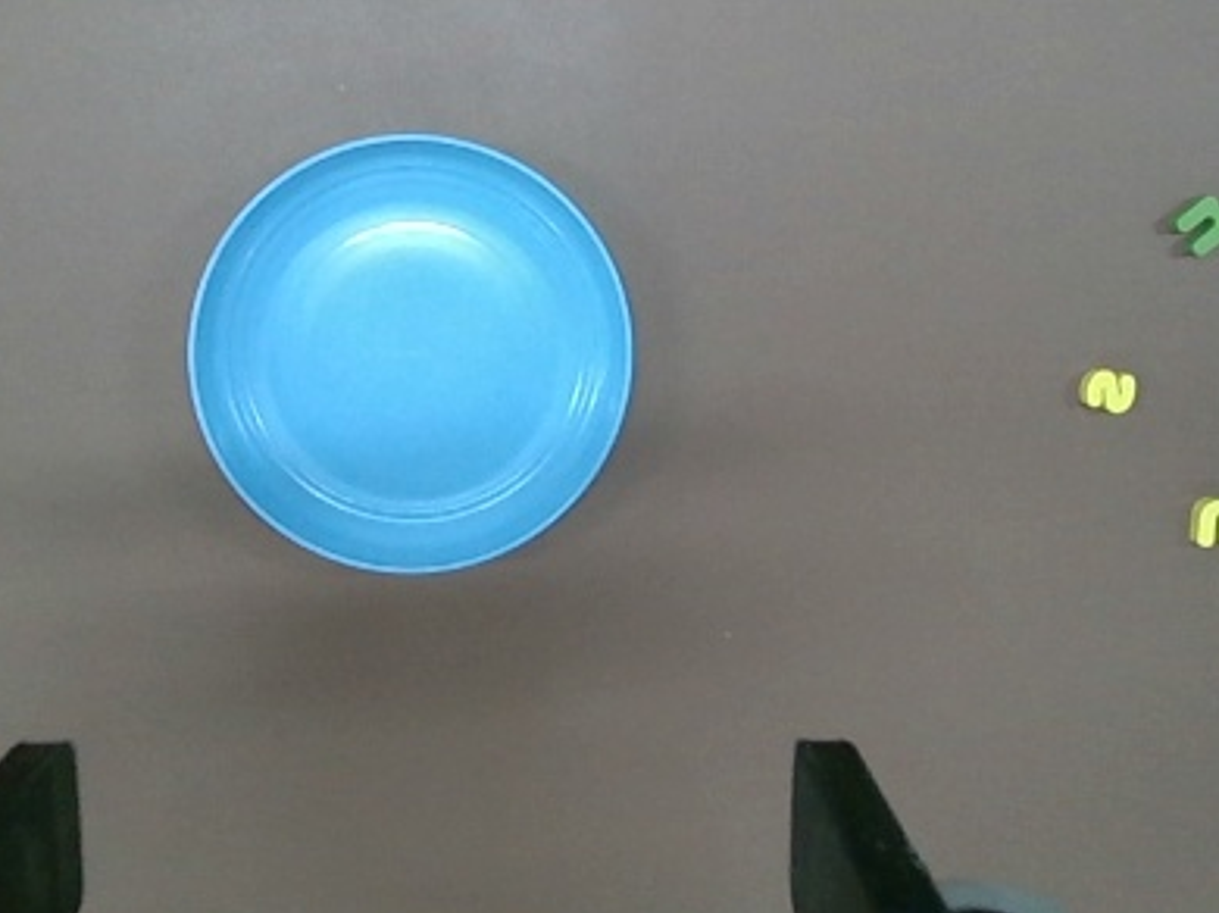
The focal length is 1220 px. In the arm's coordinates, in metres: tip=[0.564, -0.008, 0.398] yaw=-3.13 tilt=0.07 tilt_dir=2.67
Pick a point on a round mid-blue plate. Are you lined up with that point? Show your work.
Round mid-blue plate: at (414, 320)
Spot straight below the gripper: (440, 343)
Gap right in the picture ≈ -0.011 m
Gap up in the picture ≈ 0.011 m
Picture right, in the arm's axes = (cos(yaw), sin(yaw)) = (cos(-3.13), sin(-3.13)) = (-1.000, -0.012)
Picture up, in the arm's axes = (-sin(yaw), cos(yaw)) = (0.012, -1.000)
Move = gap right · picture right + gap up · picture up = -0.011 · (-1.000, -0.012) + 0.011 · (0.012, -1.000) = (0.011, -0.011) m
New position = tip + move = (0.564, -0.008) + (0.011, -0.011) = (0.575, -0.019) m
Distance to move = √(0.011² + (-0.011)²) = 0.016 m
Lined up (within 0.02 m)? 0.016 < 0.02, so yes
